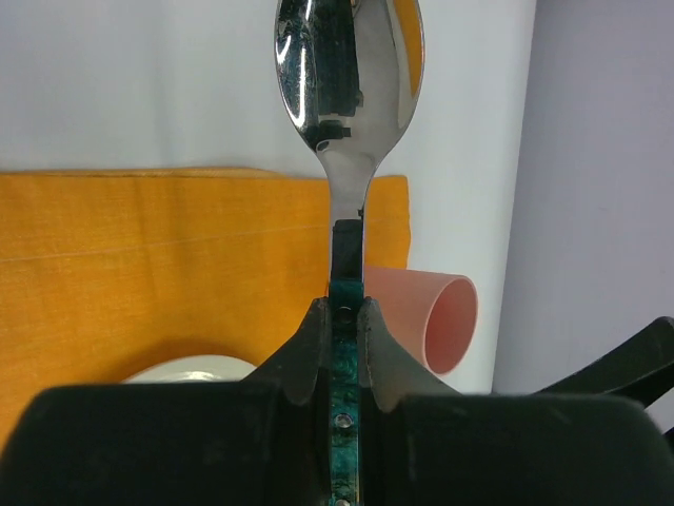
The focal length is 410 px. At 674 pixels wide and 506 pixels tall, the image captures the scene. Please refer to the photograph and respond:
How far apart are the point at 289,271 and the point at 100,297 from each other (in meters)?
0.153

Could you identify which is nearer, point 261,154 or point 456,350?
point 261,154

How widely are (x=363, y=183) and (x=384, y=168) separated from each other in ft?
1.050

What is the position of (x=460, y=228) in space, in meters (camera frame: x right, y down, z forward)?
(0.165, -0.036, 0.575)

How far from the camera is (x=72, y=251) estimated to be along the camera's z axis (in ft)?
0.827

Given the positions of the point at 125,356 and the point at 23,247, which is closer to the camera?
the point at 23,247

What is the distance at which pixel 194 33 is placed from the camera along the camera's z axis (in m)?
0.279

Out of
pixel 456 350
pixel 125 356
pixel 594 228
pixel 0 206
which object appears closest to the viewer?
pixel 0 206

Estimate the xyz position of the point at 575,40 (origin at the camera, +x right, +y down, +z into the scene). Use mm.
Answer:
(355, -325, 620)

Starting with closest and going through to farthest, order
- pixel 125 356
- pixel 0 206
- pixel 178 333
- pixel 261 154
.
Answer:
pixel 0 206 < pixel 125 356 < pixel 178 333 < pixel 261 154

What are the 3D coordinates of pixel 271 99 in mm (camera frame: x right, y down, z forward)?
(-57, -124, 330)

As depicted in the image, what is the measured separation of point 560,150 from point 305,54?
0.658 m

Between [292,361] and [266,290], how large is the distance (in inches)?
10.95

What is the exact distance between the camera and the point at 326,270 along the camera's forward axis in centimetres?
40.6

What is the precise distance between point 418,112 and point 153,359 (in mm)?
365

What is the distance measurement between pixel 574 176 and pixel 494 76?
8.54 inches

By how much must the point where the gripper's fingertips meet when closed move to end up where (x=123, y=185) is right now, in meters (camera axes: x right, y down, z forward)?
(-0.142, -0.064, 0.115)

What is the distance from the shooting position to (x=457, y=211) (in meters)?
0.561

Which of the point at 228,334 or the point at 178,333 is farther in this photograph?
the point at 228,334

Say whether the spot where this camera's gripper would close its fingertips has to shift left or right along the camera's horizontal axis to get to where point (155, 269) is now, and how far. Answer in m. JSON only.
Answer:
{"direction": "left", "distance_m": 0.133}

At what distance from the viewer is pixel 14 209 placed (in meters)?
0.228

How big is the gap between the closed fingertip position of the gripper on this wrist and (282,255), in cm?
22.2

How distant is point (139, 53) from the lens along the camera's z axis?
0.846ft

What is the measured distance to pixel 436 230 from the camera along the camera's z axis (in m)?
0.534

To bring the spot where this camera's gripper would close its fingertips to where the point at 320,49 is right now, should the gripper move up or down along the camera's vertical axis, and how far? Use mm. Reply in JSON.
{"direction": "up", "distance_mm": 78}

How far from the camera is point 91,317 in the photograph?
266mm

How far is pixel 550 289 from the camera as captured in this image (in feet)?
2.304
